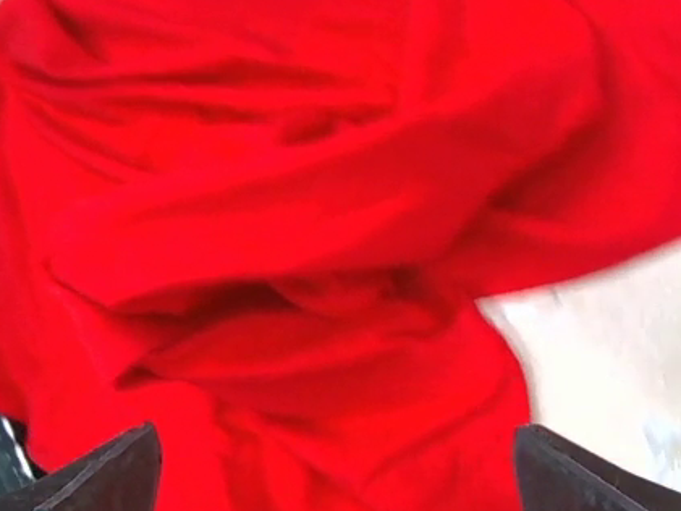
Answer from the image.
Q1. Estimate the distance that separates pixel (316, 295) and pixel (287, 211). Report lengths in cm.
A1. 4.6 centimeters

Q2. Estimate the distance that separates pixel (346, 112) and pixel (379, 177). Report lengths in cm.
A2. 9.9 centimeters

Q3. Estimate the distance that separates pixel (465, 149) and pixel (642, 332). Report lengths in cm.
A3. 10.2 centimeters

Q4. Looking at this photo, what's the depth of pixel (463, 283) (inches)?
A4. 11.6 inches

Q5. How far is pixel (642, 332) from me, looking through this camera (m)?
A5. 0.269 meters

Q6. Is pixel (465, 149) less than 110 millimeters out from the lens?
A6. No

